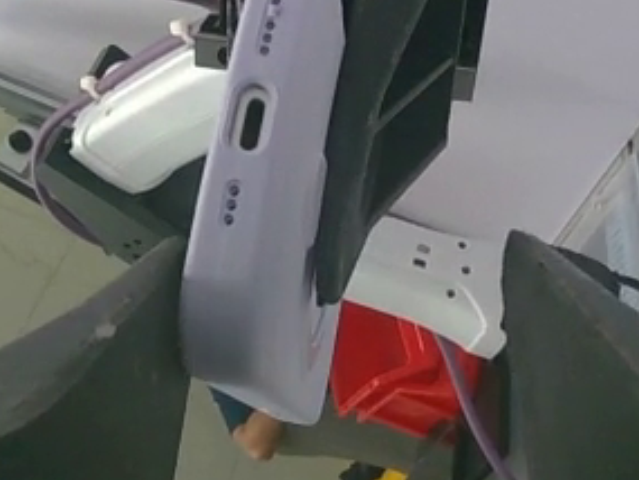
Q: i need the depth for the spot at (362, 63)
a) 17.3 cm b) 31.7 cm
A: a
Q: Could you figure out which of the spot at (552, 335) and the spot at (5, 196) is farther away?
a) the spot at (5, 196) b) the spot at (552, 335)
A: a
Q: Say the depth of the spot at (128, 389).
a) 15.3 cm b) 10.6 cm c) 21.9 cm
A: b
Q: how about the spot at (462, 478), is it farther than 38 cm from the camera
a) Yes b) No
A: a
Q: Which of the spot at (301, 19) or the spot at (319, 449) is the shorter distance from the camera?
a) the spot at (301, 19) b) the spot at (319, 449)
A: a
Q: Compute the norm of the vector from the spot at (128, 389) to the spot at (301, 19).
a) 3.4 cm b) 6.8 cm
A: b
